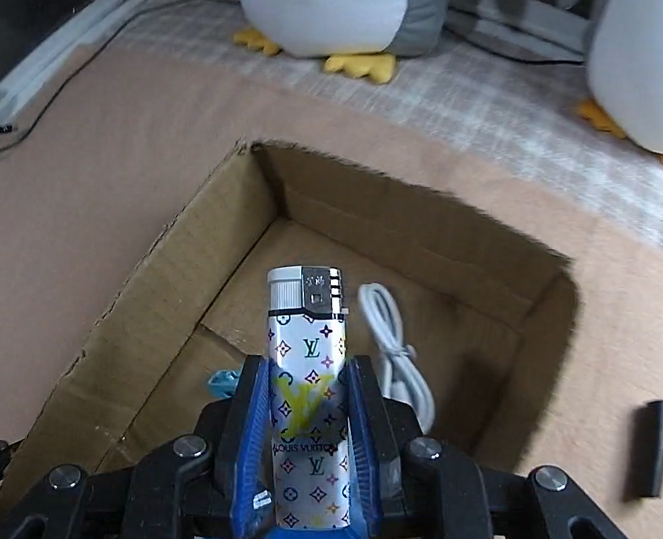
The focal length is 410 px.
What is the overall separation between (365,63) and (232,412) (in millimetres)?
293

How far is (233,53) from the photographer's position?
0.34 m

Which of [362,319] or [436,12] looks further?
[436,12]

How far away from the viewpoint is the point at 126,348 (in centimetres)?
18.2

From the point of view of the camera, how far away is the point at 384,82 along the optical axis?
0.30 metres

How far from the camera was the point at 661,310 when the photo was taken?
0.19m

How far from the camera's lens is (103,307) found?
24.1 cm

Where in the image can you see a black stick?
(649, 457)

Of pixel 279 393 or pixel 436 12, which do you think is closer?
pixel 279 393

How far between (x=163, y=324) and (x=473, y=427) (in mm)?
161

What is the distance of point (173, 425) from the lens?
0.657 feet

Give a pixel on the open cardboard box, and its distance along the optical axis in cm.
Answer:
(144,306), 18.3 cm

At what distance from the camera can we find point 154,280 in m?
0.18

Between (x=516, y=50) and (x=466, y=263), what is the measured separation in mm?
241

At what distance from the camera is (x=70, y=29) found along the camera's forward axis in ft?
1.38

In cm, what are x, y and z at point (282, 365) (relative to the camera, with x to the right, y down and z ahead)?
(-1.4, 2.8, 12.0)

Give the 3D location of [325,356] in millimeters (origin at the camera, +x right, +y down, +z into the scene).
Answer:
(-2, 26, 120)

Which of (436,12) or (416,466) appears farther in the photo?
(436,12)

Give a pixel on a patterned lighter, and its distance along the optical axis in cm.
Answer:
(305, 326), 12.3 cm

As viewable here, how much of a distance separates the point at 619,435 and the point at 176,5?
60.9 cm
